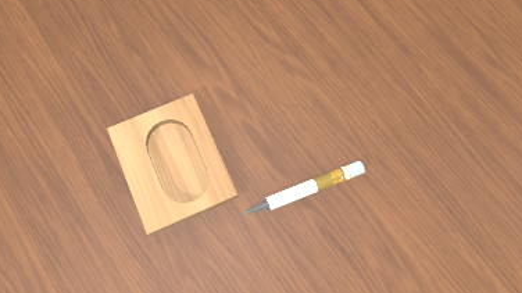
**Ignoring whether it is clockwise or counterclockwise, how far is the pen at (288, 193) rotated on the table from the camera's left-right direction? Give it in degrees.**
23

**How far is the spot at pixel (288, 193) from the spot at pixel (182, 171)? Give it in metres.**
0.09

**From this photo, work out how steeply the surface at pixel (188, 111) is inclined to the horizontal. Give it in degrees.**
0

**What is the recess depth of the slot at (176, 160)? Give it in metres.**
0.01

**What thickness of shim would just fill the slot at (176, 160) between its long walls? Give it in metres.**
0.04

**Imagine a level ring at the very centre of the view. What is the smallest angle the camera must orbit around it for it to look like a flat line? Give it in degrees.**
75

